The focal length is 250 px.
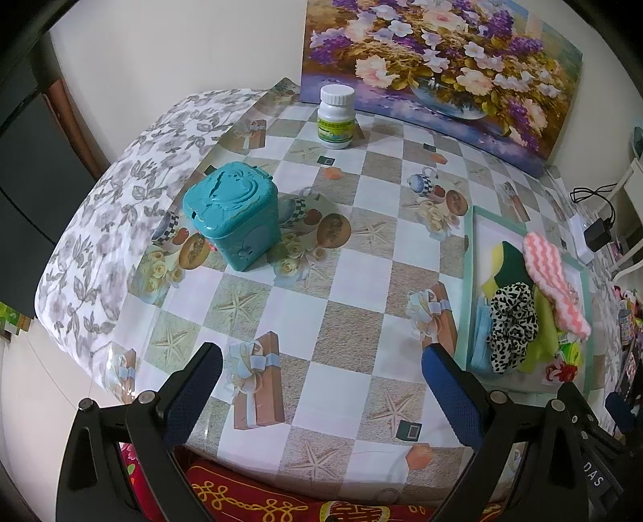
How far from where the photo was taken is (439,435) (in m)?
0.189

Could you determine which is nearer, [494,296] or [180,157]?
[494,296]

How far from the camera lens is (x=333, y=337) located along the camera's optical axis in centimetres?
24.0

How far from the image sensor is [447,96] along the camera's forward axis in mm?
345

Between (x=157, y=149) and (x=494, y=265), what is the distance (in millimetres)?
634

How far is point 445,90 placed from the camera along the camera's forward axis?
33.6 cm

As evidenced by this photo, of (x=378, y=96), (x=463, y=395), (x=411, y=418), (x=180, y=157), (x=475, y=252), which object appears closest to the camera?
(x=463, y=395)

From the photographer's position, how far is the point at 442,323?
0.247 metres

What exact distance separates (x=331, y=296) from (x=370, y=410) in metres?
0.125

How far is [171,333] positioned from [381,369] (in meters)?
0.230

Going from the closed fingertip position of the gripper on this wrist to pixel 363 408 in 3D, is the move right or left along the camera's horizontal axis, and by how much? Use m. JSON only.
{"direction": "right", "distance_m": 0.041}

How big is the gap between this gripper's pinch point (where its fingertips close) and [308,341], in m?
0.112

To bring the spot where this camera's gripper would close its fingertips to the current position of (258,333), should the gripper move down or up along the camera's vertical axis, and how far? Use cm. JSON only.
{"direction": "down", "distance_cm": 2.4}

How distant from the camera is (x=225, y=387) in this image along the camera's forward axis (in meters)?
0.212

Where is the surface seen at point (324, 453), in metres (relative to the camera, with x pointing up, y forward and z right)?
(-0.164, 0.184, 0.004)

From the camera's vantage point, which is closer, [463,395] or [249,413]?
[463,395]

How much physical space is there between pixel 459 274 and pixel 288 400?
0.801ft

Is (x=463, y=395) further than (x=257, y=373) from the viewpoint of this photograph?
No

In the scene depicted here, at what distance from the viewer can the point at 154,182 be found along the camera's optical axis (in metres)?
0.337

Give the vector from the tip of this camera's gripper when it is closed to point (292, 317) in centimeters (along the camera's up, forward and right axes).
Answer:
(-0.8, 11.8, -2.8)

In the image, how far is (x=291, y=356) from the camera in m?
0.230

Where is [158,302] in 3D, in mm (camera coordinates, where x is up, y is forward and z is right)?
(-32, 247, -192)

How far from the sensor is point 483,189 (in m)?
0.339

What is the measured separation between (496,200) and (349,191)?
26.2cm

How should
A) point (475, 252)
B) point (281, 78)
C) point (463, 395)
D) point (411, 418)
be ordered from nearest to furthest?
point (463, 395)
point (411, 418)
point (475, 252)
point (281, 78)

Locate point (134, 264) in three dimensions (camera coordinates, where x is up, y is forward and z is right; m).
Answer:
(0.015, 0.269, -0.255)

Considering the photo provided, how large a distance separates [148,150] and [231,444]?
1.825 ft
